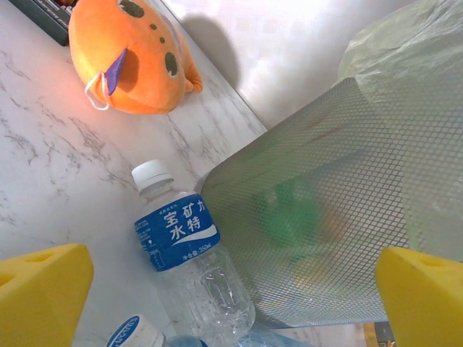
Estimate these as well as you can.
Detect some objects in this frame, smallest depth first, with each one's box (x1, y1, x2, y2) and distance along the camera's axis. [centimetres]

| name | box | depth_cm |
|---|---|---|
| translucent plastic bag | [339, 0, 463, 261] | 18.8 |
| clear plastic water bottle | [132, 160, 255, 347] | 22.0 |
| mesh trash bin | [203, 0, 463, 328] | 22.1 |
| orange plush toy | [69, 0, 203, 113] | 23.0 |
| white bottle cap | [132, 160, 173, 192] | 24.0 |

